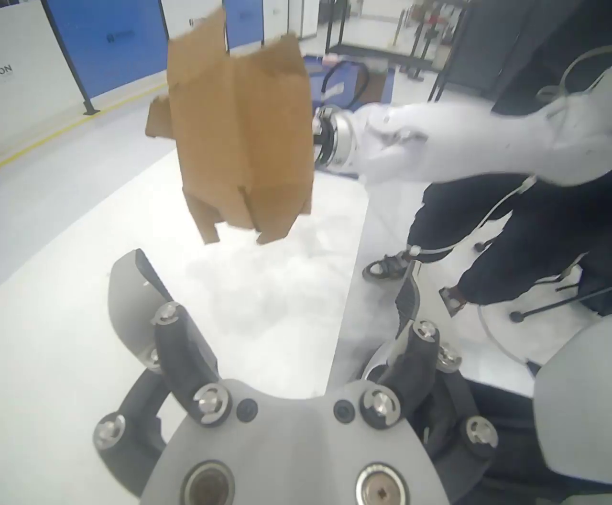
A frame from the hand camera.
Relative to the camera, the point at column 413, row 389 sits at a depth of 2.5 inches.
The point at column 124, row 148 lies at roughly 80.1 inches from the camera.
In this image, the depth of the point at column 302, row 363 is roughly 12.7 inches.
The straight-line distance between the point at column 124, row 148 and the point at column 435, row 335 is 108.2 inches.
